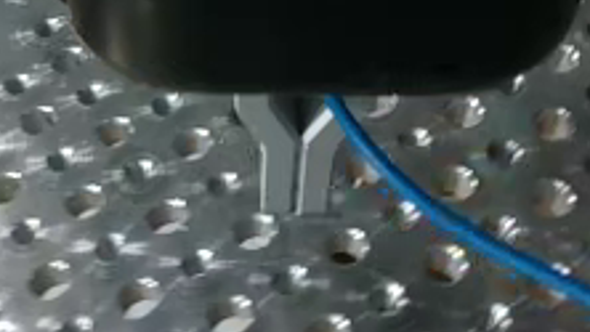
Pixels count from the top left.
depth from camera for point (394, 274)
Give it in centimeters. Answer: 16.8 cm
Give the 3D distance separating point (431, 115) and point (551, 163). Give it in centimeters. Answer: 2.8 cm
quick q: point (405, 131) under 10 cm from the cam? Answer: no
